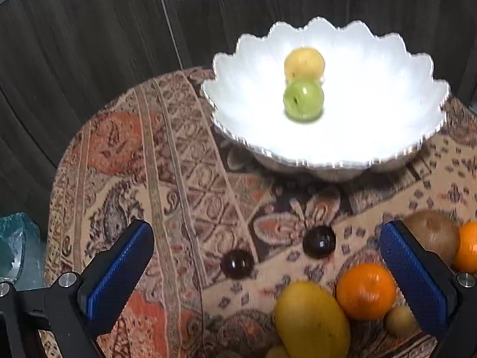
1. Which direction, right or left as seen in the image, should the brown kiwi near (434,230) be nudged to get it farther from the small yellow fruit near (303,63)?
Right
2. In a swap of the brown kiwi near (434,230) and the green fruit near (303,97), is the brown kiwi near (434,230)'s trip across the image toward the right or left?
Left
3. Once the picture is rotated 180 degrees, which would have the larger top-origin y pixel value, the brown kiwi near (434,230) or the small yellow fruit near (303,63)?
The small yellow fruit
